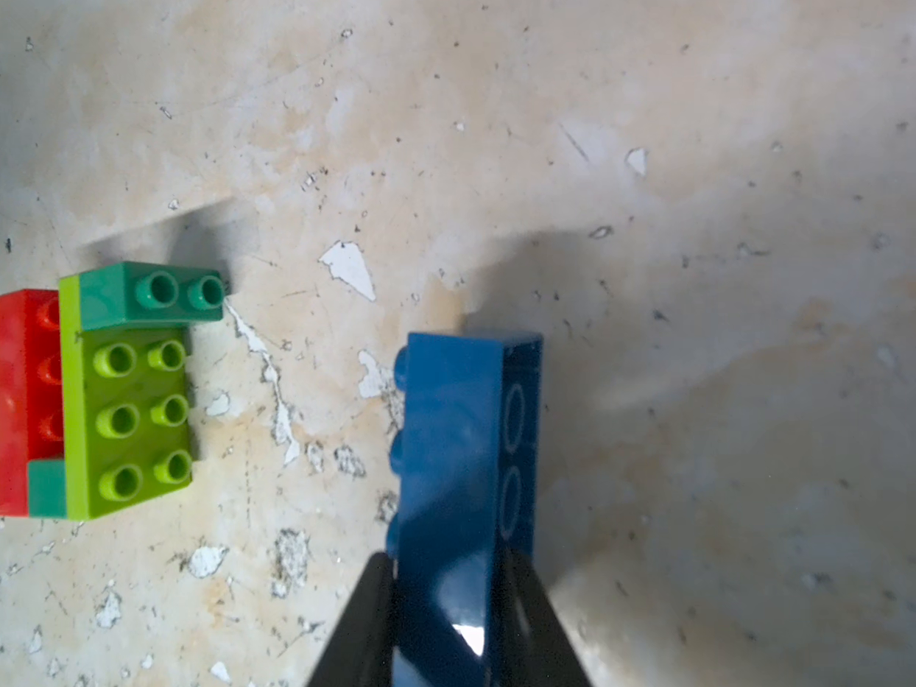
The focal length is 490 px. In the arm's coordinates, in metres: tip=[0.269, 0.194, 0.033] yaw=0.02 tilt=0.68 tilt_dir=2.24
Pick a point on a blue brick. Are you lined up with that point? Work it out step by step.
Blue brick: pixel (458, 448)
Spot straight below the gripper: (437, 578)
Gap right in the image ≈ 0.008 m
Gap up in the image ≈ 0.025 m
Image right, in the arm's axes = (cos(yaw), sin(yaw)) = (cos(0.02), sin(0.02)) = (1.000, 0.020)
Image up, in the arm's axes = (-sin(yaw), cos(yaw)) = (-0.020, 1.000)
Move = gap right × image right + gap up × image up = 0.008 × (1.000, 0.020) + 0.025 × (-0.020, 1.000) = (0.007, 0.025) m
Target = tip + move = (0.269, 0.194) + (0.007, 0.025) = (0.276, 0.219) m
Distance to move = √(0.007² + 0.025²) = 0.026 m
Lined up (within 0.02 m)? 0.026 ≥ 0.02, so no
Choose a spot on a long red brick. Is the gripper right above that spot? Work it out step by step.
Long red brick: pixel (15, 400)
Spot straight below the gripper: (437, 578)
Gap right in the image ≈ -0.133 m
Gap up in the image ≈ 0.024 m
Image right, in the arm's axes = (cos(yaw), sin(yaw)) = (cos(0.02), sin(0.02)) = (1.000, 0.020)
Image up, in the arm's axes = (-sin(yaw), cos(yaw)) = (-0.020, 1.000)
Move = gap right × image right + gap up × image up = -0.133 × (1.000, 0.020) + 0.024 × (-0.020, 1.000) = (-0.133, 0.021) m
Target = tip + move = (0.269, 0.194) + (-0.133, 0.021) = (0.136, 0.215) m
Distance to move = √((-0.133)² + 0.021²) = 0.135 m
Lined up (within 0.02 m)? 0.135 ≥ 0.02, so no
